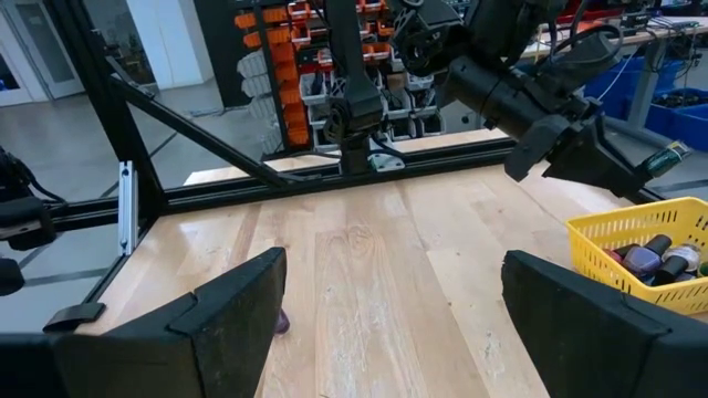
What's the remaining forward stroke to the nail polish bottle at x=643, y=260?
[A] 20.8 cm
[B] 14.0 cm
[A] 20.8 cm
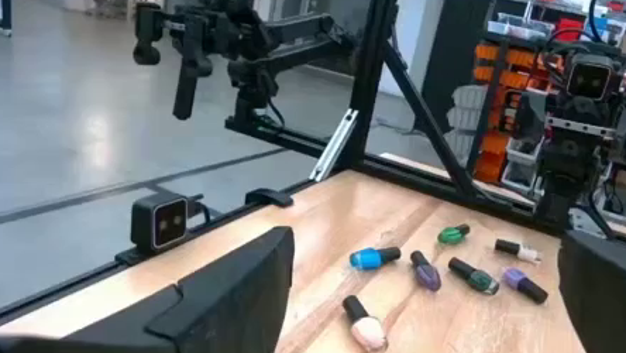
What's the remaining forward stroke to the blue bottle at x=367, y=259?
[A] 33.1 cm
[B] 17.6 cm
[A] 33.1 cm
